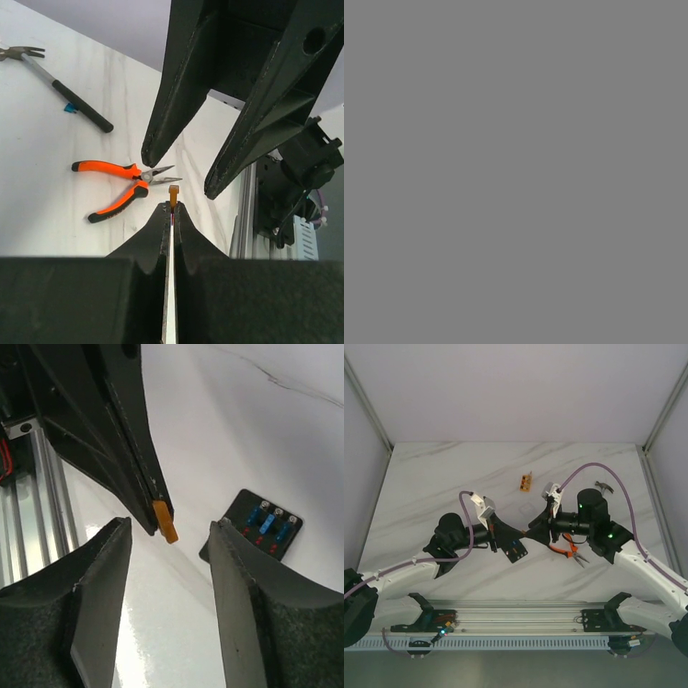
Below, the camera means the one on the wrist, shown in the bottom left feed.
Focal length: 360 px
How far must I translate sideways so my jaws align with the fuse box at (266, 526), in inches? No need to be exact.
3 in right

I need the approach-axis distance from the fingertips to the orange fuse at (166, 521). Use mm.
8 mm

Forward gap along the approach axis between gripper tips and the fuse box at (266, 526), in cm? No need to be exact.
10 cm

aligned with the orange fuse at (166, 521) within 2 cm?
Yes

